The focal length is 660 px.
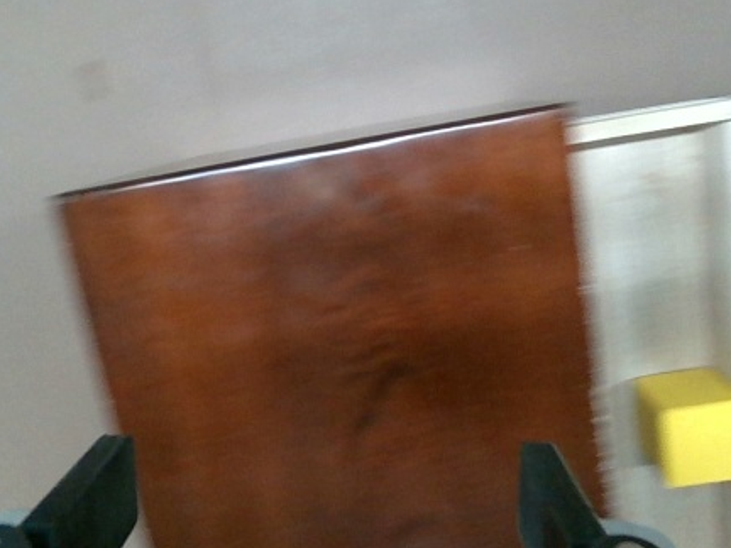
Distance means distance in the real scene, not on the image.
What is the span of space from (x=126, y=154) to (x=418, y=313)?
1.044 ft

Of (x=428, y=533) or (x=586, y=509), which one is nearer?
(x=586, y=509)

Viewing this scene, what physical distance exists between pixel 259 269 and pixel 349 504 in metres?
0.137

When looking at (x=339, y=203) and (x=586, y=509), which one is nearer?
(x=586, y=509)

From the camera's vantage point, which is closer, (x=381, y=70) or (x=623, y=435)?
(x=623, y=435)

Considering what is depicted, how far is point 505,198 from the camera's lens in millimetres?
311

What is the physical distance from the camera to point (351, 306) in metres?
0.328

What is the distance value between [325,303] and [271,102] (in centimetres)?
24.0

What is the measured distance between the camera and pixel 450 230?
0.316 m

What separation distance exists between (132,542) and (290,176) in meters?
0.457

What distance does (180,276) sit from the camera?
328 millimetres

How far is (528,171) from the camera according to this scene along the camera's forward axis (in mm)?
307

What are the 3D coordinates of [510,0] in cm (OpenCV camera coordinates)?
(10.7, -20.3, 48.1)

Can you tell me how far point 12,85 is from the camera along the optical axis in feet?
1.683

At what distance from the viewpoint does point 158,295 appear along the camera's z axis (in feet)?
1.086

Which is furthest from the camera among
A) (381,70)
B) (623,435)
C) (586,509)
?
(381,70)

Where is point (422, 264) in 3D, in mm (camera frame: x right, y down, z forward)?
(27, -5, 321)

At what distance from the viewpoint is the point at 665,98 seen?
1.618ft

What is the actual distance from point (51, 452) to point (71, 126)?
29.8 centimetres

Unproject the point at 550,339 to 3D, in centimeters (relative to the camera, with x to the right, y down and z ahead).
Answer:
(9.1, 3.2, 32.7)

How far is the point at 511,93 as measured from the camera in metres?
0.498

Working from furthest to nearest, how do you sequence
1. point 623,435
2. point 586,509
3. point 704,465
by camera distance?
point 623,435 → point 704,465 → point 586,509

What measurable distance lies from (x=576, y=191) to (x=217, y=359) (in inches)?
7.72
